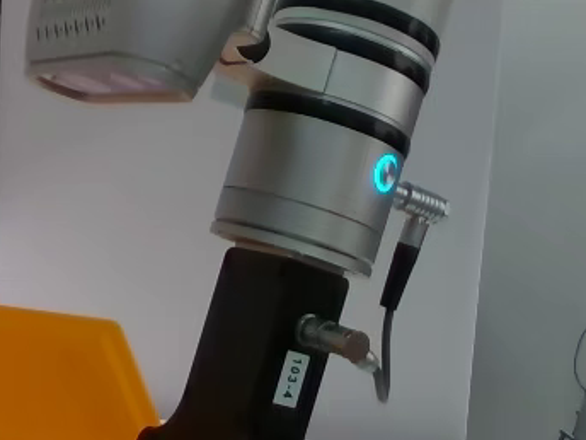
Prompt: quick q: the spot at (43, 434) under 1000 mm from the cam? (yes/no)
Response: yes

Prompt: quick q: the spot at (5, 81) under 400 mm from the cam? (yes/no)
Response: no

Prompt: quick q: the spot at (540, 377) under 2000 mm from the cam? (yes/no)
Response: no

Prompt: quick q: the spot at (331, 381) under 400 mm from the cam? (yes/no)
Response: no

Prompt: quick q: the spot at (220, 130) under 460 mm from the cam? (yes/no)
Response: no

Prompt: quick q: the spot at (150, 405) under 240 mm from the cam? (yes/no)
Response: no

